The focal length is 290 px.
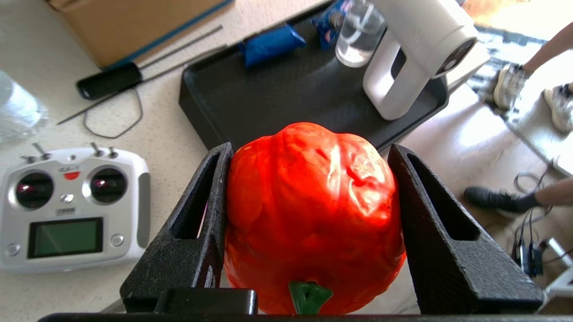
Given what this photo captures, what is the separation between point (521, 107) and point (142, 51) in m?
1.905

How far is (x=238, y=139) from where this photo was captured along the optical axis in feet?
1.526

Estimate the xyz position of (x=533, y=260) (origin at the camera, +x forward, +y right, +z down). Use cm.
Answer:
(125.3, 108.7, 43.1)

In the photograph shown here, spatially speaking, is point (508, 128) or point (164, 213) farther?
point (508, 128)

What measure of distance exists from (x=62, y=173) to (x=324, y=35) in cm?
46.6

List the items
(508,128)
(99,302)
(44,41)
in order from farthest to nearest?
(508,128) → (44,41) → (99,302)

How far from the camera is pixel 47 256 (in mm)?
355

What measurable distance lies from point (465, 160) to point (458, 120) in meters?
0.229

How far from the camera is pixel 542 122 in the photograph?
1568mm

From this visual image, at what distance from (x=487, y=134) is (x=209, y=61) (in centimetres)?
154.3

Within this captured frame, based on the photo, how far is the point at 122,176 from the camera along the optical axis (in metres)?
0.395

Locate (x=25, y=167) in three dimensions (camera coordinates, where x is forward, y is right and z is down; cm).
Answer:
(38.4, -34.8, 0.8)

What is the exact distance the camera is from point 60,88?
1.574 ft

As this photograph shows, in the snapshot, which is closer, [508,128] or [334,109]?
[334,109]

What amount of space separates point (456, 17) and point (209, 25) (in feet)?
1.386

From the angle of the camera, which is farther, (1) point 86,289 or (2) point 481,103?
(2) point 481,103

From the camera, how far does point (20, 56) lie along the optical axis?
494mm

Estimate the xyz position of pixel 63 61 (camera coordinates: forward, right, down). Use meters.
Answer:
(0.500, -0.388, -0.176)

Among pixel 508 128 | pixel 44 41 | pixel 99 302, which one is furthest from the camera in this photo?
pixel 508 128

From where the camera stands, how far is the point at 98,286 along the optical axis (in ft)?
1.243

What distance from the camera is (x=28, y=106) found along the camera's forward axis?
42.3 cm

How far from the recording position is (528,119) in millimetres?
1565

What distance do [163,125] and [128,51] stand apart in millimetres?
147
